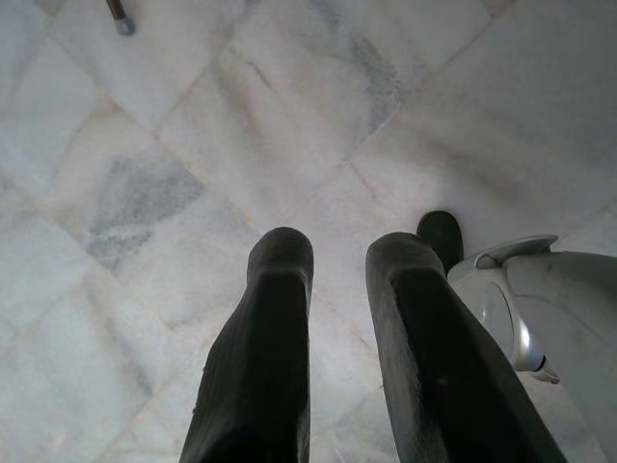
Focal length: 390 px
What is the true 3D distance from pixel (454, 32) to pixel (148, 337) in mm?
708

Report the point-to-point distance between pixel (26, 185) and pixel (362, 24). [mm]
643

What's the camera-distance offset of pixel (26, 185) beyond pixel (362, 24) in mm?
109

